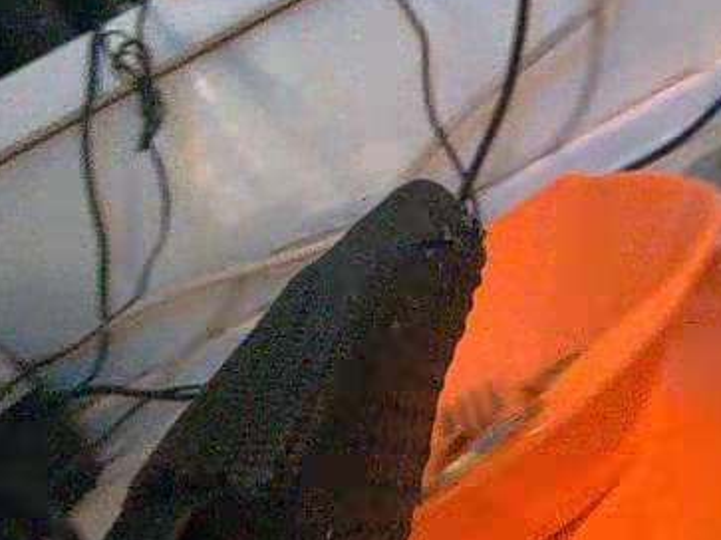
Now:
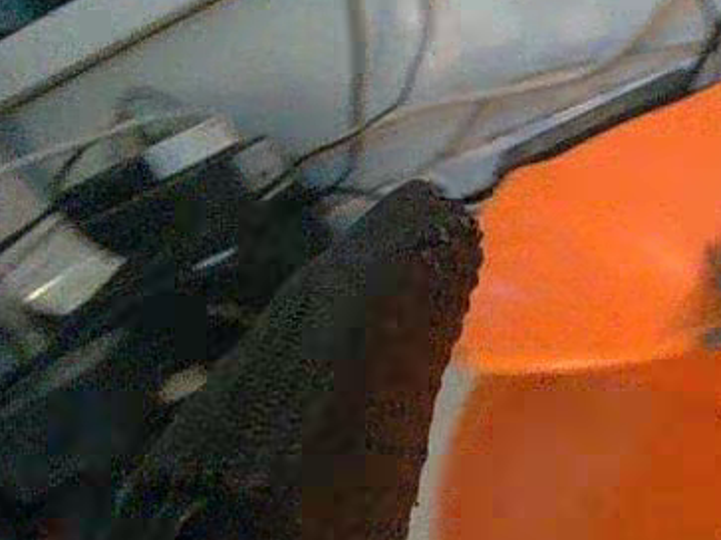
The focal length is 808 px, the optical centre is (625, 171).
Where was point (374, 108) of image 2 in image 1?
[121, 298]
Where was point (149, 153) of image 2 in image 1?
out of view
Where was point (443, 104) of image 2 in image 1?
[201, 283]
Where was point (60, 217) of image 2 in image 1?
out of view
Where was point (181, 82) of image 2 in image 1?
out of view
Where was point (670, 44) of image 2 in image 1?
hidden
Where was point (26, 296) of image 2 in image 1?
out of view
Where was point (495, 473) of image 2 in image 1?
out of view
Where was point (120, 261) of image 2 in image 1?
out of view
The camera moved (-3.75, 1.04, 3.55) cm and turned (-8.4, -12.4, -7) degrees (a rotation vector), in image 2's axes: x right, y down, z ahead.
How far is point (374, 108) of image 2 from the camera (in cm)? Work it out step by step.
Match in image 1: (121, 298)
Lens distortion: small
Without the rotation = (121, 298) rotated by (8.4, 12.4, 7) degrees = (337, 126)
Disparity in x = 337 - 374 = -37 px
Pixels from centre = 337 - 625 = -288 px
Depth = (focal length × move right - pixels from centre × move ahead) / disparity = (808 × (-3.75) - (-288) × 3.55) / (-37) = (-3030 - (-1022.4)) / (-37) = -2007.6 / (-37) = 54.3 cm
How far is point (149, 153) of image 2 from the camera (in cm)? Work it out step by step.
Match in image 1: out of view, so can't triangulate
Depth by eye ≈ 48.4 cm
